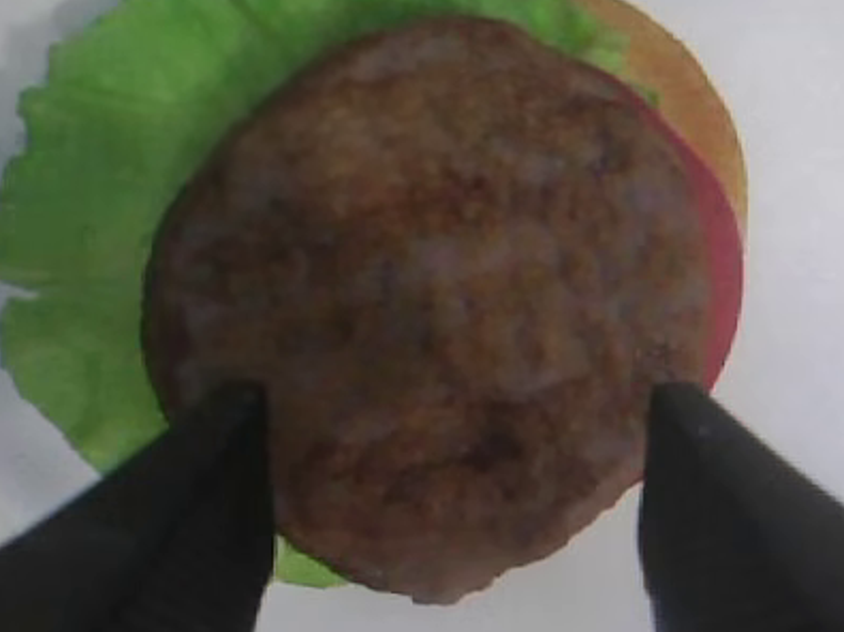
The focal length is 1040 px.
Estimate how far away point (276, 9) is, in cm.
18.1
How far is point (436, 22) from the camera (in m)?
0.17
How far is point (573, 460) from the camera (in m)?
0.17
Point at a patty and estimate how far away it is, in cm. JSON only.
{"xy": [443, 242], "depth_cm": 16.1}
